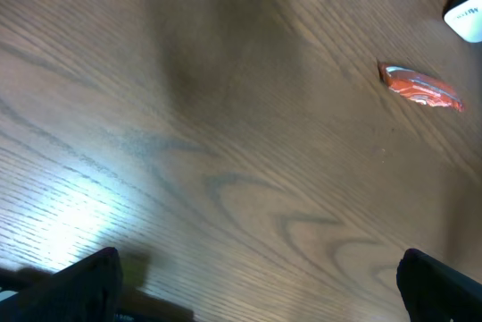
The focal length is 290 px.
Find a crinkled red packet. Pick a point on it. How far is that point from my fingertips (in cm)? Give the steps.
Where the fingertips would meet: pixel (255, 264), depth ~ 9.5 cm
Crinkled red packet: pixel (427, 90), depth ~ 43.5 cm
Forward = object depth - fingertip depth = 43.5 - 9.5 = 34.0 cm
Right of the fingertips ~ 25.6 cm
Down from the fingertips ~ -14.1 cm
Total distance = sqrt(forward**2 + right**2 + down**2) = sqrt(34.0**2 + 25.6**2 + (-14.1)**2) = 44.8 cm
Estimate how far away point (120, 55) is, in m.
0.301
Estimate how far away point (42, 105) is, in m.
0.281
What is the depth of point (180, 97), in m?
0.328
